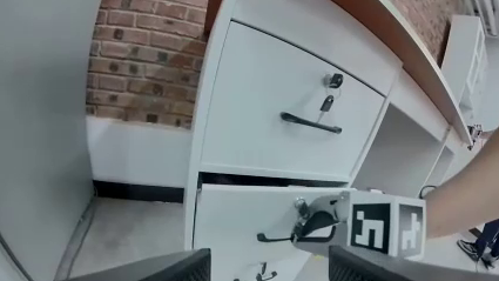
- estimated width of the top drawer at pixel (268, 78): 18 cm
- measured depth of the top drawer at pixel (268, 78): 21 cm
